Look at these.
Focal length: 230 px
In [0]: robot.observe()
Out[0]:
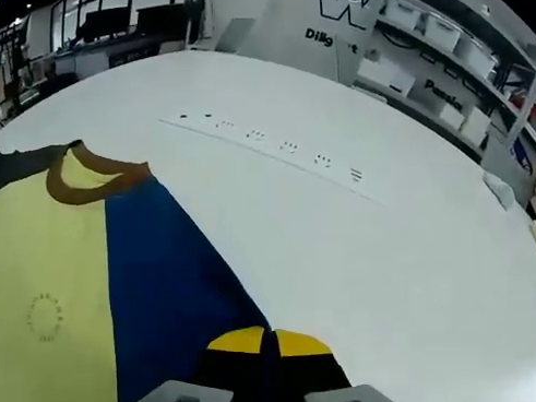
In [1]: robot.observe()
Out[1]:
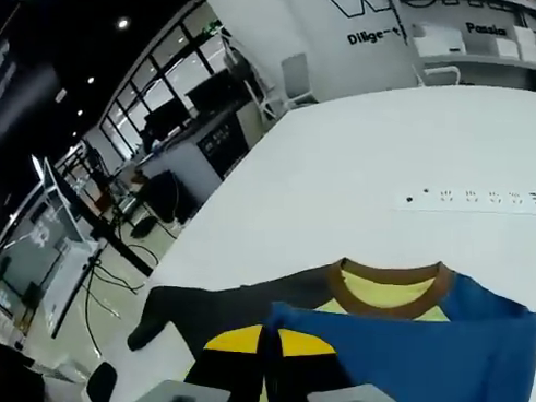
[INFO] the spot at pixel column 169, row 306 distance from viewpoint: 12.2 inches.
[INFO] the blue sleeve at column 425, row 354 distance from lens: 5.0 inches.
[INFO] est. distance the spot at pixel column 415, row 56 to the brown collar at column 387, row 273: 68.5 inches.
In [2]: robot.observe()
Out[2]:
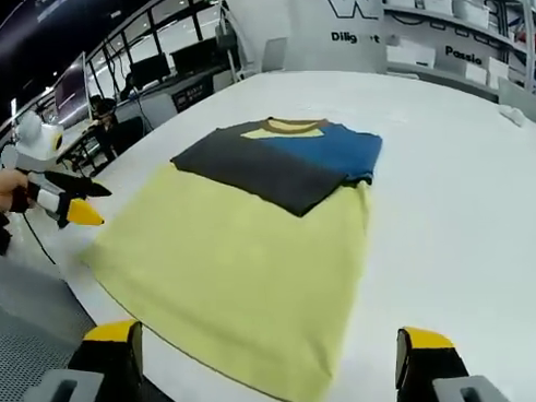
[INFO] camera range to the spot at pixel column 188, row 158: 18.0 inches.
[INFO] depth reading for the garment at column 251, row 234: 10.0 inches.
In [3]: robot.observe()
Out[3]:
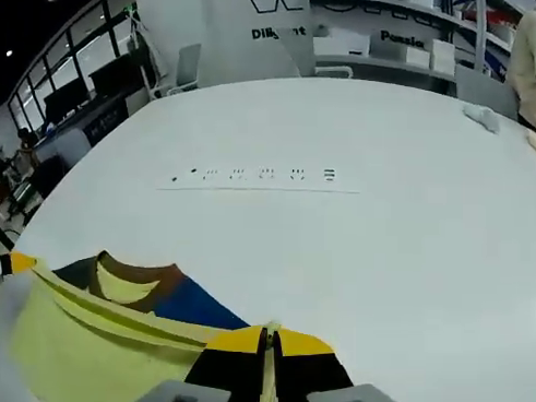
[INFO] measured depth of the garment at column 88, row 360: 5.1 inches.
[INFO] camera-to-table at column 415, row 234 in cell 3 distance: 8.2 inches.
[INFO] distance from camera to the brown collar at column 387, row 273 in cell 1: 8.8 inches.
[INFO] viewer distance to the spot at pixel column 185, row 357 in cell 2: 6.0 inches.
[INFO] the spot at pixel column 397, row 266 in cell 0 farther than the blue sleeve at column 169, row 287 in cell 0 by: 2.7 inches.
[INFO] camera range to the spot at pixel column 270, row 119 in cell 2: 21.6 inches.
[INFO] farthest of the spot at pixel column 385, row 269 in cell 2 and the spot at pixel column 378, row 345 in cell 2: The spot at pixel column 385, row 269 in cell 2.
